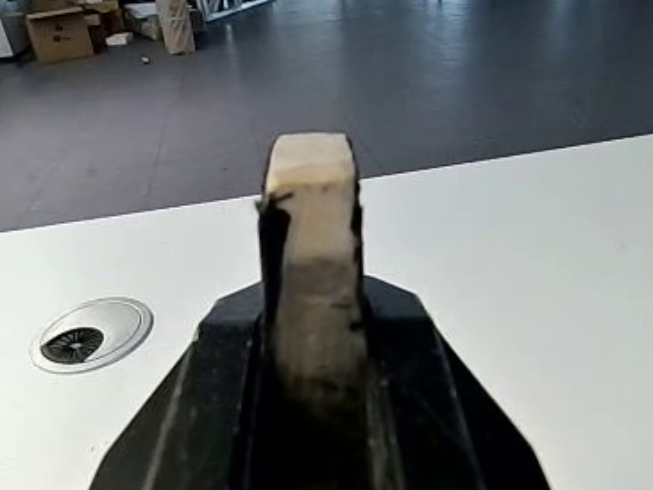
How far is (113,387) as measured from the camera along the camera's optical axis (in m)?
0.22

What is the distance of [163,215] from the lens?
1.088 ft

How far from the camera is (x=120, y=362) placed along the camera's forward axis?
22.9 centimetres

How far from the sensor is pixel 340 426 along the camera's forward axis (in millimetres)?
70

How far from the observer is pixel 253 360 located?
6.7 cm

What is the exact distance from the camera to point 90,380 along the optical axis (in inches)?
8.72

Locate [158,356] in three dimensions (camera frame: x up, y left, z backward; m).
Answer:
(-0.048, 0.071, -0.229)

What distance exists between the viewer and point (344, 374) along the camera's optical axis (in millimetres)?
69

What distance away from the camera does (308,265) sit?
6.8cm

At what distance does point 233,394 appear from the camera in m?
0.06
